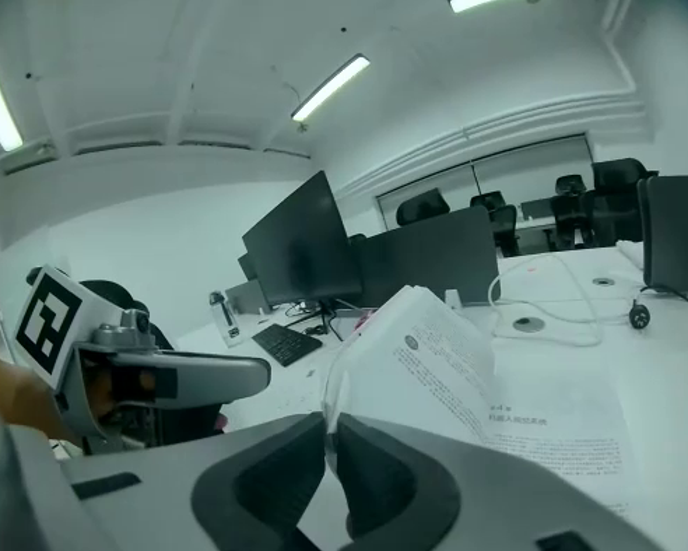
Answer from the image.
In this image, the depth of the spot at pixel (488, 137) is roughly 240 centimetres.
Between the spot at pixel (160, 402) and the spot at pixel (511, 309), the greater distance from the camera belongs to the spot at pixel (511, 309).
For the spot at pixel (481, 167) versus the spot at pixel (358, 223), closer to the camera is the spot at pixel (481, 167).
From the viewpoint of this photo, the spot at pixel (414, 179) is 353 centimetres away.
The camera is separated from the spot at pixel (244, 362) by 13 centimetres.
The estimated distance from the spot at pixel (488, 137) to the spot at pixel (481, 167) is 53 centimetres.
A straight line from the spot at pixel (358, 223) to the spot at pixel (160, 402) would be 432 centimetres long.
